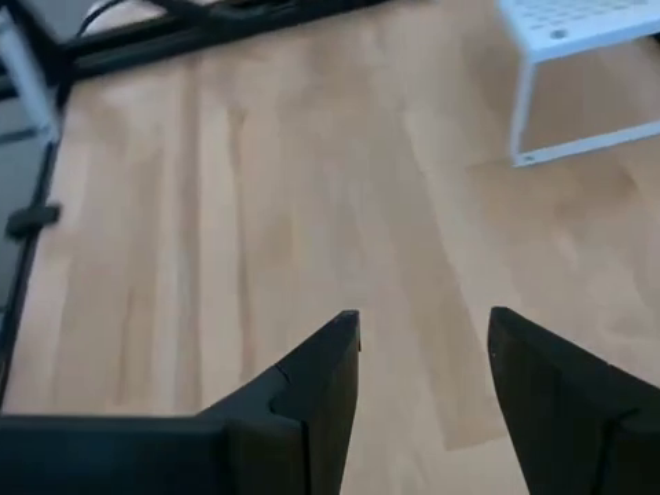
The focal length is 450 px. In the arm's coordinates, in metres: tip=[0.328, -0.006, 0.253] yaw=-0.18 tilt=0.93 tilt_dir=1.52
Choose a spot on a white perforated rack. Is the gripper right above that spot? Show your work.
White perforated rack: at (560, 28)
Where the gripper would land: (453, 461)
Gap right in the picture ~ 0.107 m
Gap up in the picture ~ 0.276 m
Picture right, in the arm's axes = (cos(yaw), sin(yaw)) = (cos(-0.18), sin(-0.18)) = (0.984, -0.179)
Picture up, in the arm's axes = (-sin(yaw), cos(yaw)) = (0.179, 0.984)
Move = gap right * picture right + gap up * picture up = 0.107 * (0.984, -0.179) + 0.276 * (0.179, 0.984) = (0.155, 0.252) m
New position = tip + move = (0.328, -0.006) + (0.155, 0.252) = (0.483, 0.246) m
Distance to move = sqrt(0.155**2 + 0.252**2) = 0.296 m
Lined up (within 0.02 m)? 0.296 >= 0.02, so no
